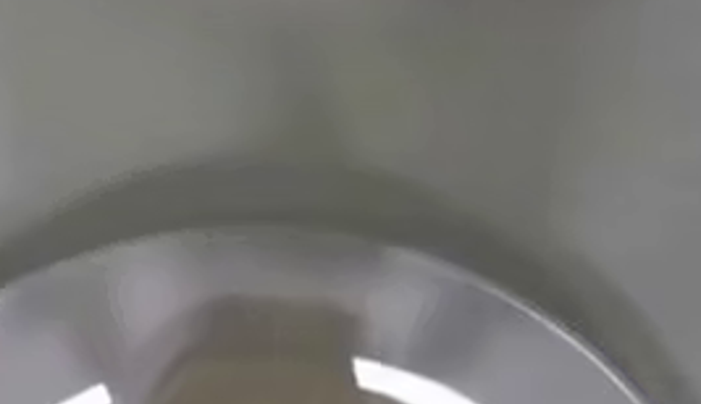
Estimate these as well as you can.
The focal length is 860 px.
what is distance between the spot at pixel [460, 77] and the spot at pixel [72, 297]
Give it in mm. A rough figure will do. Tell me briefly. Close to 139 mm.
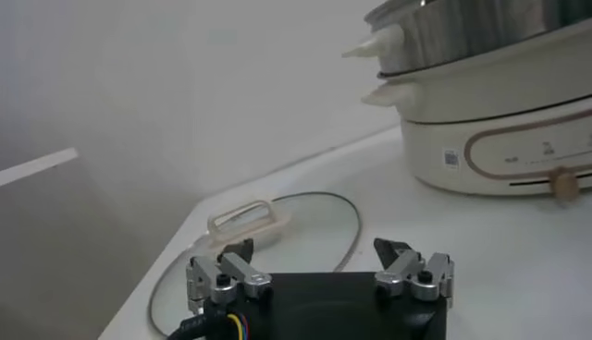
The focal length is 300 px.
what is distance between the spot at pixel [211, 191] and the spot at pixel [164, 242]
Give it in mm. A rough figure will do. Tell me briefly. Close to 196 mm.
